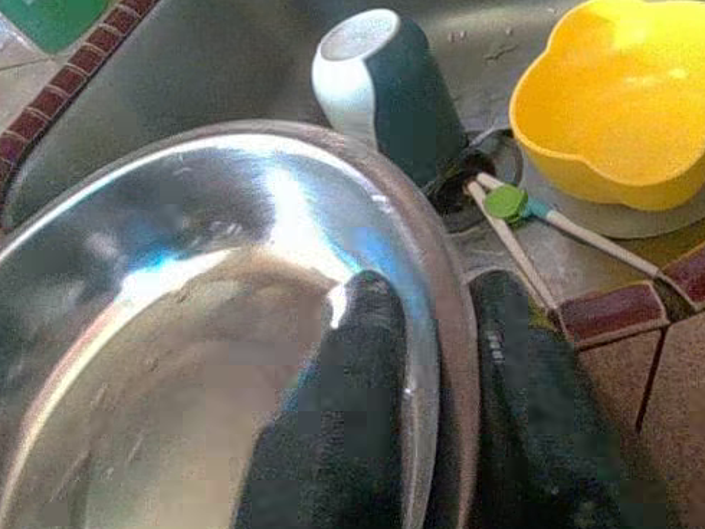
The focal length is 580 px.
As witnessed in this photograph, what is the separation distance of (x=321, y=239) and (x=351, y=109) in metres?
0.227

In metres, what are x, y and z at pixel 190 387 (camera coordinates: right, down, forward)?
(-0.044, 0.033, 0.161)

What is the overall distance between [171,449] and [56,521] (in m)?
0.036

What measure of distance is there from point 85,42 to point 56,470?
0.324m

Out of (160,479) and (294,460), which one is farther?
(160,479)

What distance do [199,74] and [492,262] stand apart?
0.261 meters

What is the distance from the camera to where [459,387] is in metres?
0.077

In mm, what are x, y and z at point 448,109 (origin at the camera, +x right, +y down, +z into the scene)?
(62, -100, 372)

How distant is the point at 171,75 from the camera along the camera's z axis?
42.1 cm

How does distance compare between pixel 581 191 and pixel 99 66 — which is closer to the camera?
pixel 581 191

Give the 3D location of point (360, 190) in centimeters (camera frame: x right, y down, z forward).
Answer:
(0.2, -1.5, 12.1)

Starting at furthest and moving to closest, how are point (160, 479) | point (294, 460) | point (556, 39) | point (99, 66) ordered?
point (99, 66)
point (556, 39)
point (160, 479)
point (294, 460)

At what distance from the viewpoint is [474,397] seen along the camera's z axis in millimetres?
75

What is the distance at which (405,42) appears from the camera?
0.340m

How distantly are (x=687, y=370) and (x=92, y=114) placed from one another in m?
0.386

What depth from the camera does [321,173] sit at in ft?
0.440

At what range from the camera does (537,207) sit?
0.317 m

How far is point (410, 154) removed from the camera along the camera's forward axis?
37.1 cm

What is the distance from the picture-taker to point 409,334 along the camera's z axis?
0.091m

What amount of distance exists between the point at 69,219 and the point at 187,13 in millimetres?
305

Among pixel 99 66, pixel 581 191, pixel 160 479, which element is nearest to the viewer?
pixel 160 479

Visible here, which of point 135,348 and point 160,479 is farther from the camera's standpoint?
point 135,348

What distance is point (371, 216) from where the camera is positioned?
12.0 cm
